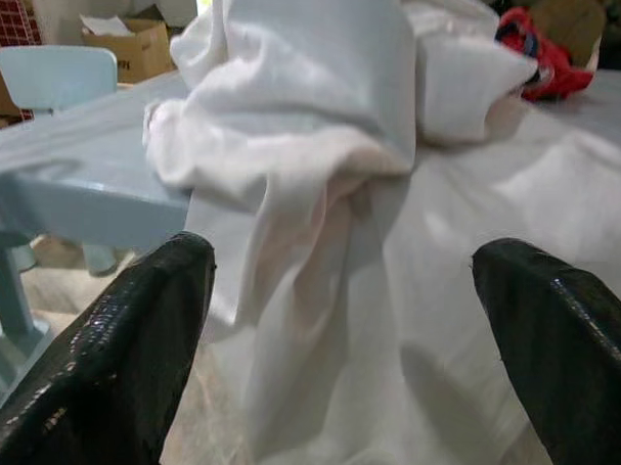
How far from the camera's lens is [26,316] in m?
0.801

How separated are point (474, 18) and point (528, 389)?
304 millimetres

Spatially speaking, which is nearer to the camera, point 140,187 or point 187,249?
point 187,249

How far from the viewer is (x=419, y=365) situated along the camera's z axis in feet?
0.578

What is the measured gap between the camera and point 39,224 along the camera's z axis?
0.254 meters

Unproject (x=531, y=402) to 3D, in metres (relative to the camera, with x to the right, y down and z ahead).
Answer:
(0.044, 0.034, 0.083)

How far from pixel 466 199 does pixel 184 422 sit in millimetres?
904

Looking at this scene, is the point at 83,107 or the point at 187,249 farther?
the point at 83,107

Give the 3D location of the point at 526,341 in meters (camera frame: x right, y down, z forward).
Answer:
(0.044, 0.022, 0.083)

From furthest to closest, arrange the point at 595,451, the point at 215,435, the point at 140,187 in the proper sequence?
the point at 215,435 > the point at 140,187 > the point at 595,451

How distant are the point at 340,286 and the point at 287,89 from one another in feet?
0.376

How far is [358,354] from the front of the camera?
0.190 meters

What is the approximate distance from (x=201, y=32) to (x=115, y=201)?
7.14 inches

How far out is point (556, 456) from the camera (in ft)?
0.248

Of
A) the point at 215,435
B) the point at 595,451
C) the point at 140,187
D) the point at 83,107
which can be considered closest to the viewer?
the point at 595,451

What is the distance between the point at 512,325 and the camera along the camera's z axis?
0.290 ft

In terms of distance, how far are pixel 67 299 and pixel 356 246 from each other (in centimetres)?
120.2

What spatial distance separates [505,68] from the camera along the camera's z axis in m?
0.213

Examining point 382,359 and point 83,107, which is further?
point 83,107

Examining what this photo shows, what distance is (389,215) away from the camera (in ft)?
0.649

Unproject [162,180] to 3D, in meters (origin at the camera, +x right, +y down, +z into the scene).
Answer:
(-0.086, -0.030, 0.240)

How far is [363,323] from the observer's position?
18.8 cm

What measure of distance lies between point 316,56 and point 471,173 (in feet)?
0.338
